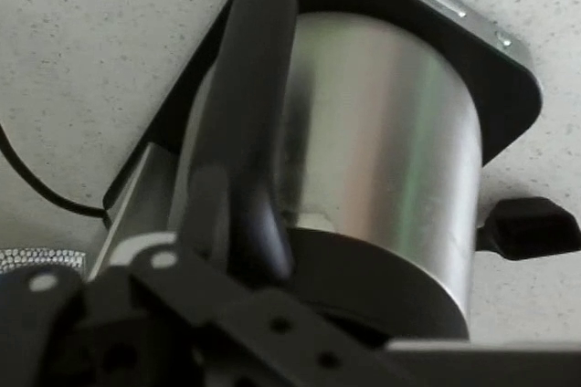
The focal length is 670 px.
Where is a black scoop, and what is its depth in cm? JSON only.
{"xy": [525, 227], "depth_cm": 42.3}
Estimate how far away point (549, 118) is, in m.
0.40
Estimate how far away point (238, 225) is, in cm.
20.5
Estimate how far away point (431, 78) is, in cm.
31.4
